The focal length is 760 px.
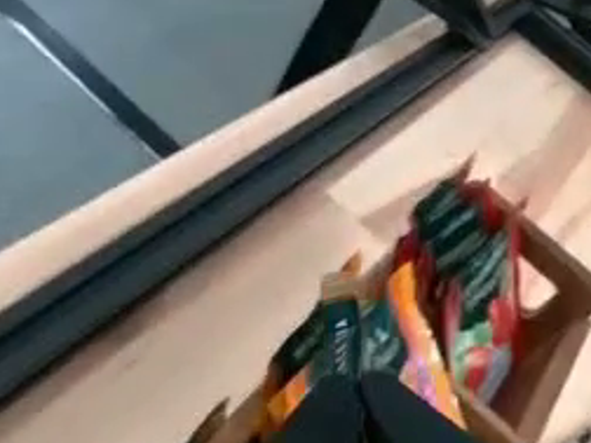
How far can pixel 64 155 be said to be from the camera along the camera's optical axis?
143.8cm

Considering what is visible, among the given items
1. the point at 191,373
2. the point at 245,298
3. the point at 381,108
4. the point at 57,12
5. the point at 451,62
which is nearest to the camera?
the point at 191,373

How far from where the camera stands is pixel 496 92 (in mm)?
500

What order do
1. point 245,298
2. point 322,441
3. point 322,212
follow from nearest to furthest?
point 322,441 → point 245,298 → point 322,212

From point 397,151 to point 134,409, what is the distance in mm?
220

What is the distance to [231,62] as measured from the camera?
1877 mm

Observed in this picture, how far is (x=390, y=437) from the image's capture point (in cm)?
8.2

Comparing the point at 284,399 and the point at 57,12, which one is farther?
the point at 57,12

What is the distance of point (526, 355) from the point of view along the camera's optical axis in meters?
0.30

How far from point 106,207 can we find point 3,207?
1096 millimetres

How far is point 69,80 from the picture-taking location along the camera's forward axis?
5.189 feet

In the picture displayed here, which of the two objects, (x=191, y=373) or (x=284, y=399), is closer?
(x=284, y=399)

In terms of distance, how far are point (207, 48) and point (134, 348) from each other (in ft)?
5.54

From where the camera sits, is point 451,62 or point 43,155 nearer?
point 451,62

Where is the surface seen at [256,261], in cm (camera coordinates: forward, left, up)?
(31.1, 1.6, -1.7)

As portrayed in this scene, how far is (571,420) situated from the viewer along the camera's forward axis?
1.082ft

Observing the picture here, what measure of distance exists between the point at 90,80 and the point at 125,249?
1.43 meters

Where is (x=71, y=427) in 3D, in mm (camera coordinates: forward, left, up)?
(230, 69, -64)

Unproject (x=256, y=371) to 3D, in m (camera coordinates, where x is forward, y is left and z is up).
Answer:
(0.275, 0.014, -0.055)

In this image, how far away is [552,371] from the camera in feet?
0.89

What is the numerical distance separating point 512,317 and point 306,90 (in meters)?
0.17

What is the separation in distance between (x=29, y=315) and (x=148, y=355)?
47 millimetres

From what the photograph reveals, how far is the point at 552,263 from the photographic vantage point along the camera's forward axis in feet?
0.96
